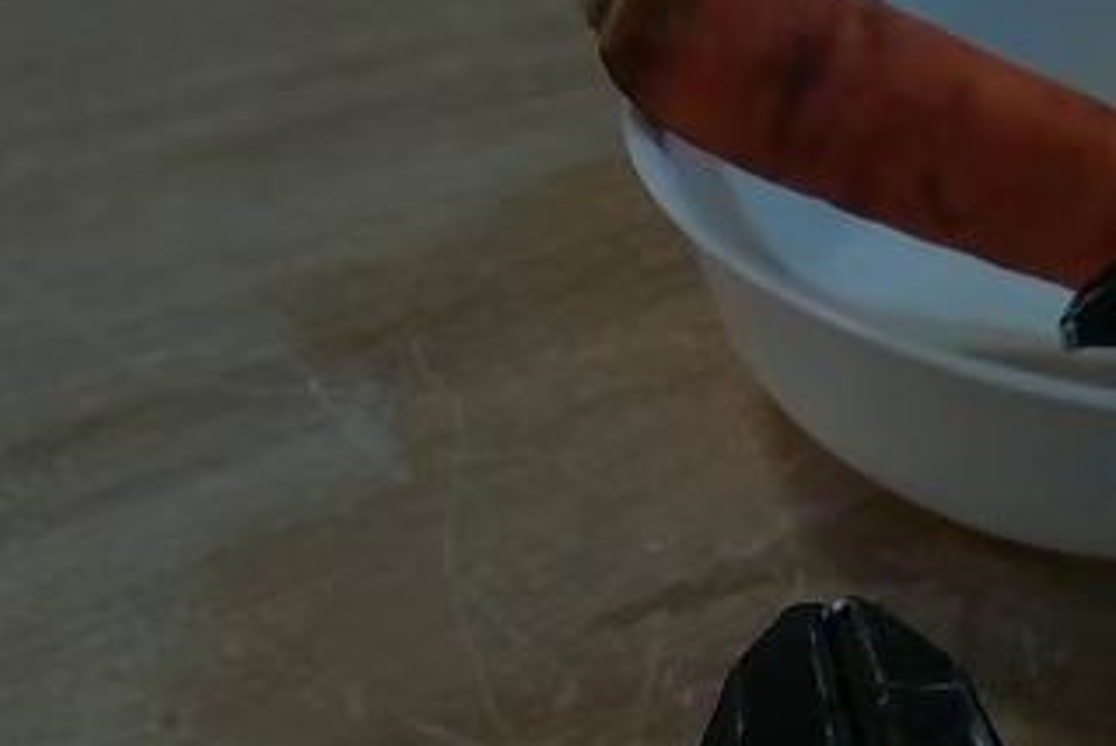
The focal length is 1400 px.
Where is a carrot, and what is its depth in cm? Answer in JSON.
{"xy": [820, 89], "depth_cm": 19.4}
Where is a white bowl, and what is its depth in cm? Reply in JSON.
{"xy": [907, 351], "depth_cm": 16.6}
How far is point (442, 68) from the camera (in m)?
0.34
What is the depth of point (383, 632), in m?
0.19
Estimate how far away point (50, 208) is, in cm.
28.1
